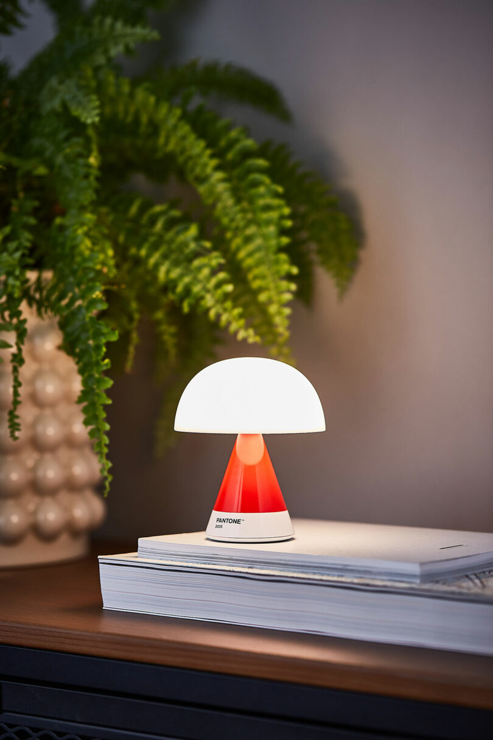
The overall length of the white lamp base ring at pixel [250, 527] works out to 77 millimeters.
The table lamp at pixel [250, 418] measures 136 millimeters across.
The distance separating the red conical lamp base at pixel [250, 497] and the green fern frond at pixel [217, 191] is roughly 349 millimeters.
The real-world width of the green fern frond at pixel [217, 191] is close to 66 millimeters.
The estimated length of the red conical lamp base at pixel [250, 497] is 99 millimeters.
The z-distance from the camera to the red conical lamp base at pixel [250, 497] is 1030 millimeters.
